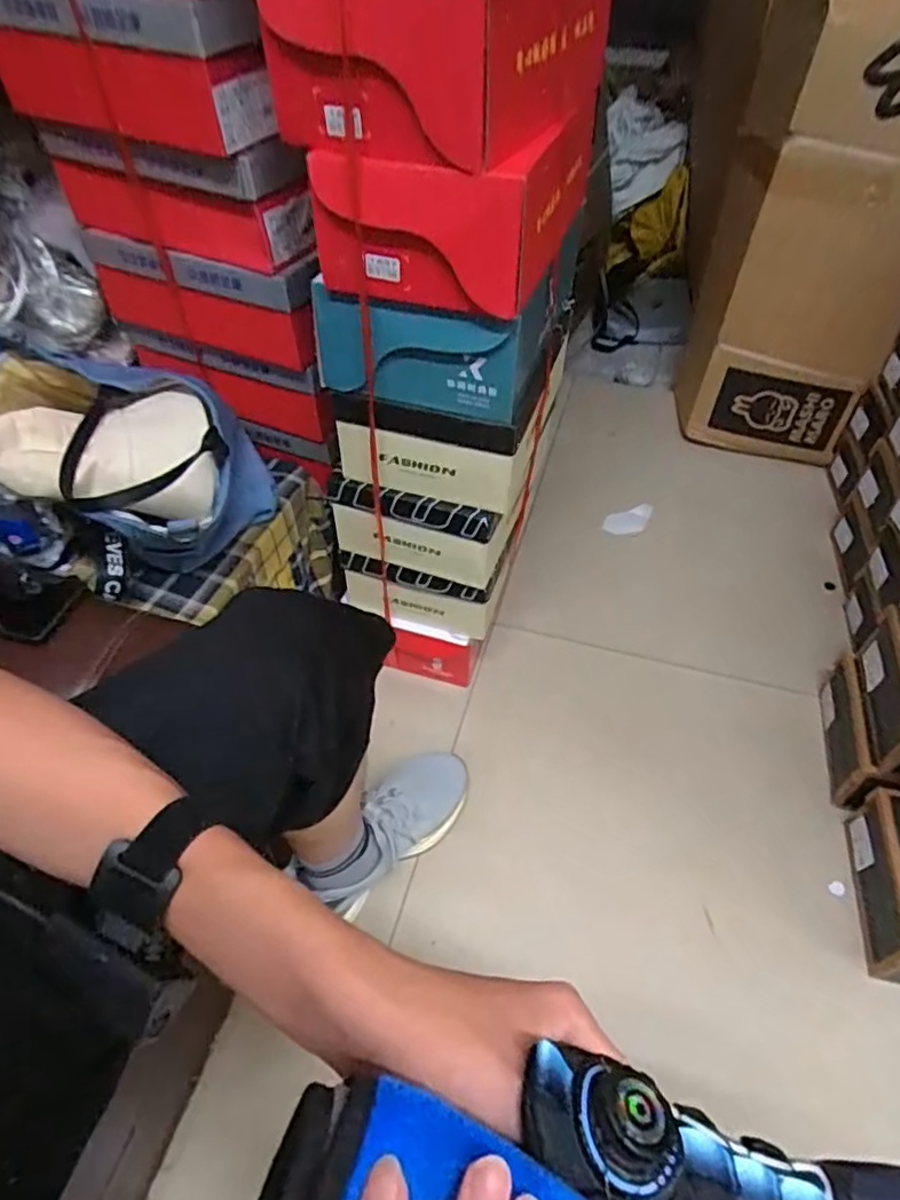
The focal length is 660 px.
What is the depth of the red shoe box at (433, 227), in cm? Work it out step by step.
Opposite edges: (309, 193), (585, 193)
Actual span ≈ 26.0 cm
Span in pixels = 585 - 309 = 276 px
Distance = focal length × actual span / span in pixels = 660 × 26.0 / 276 = 62.2 cm
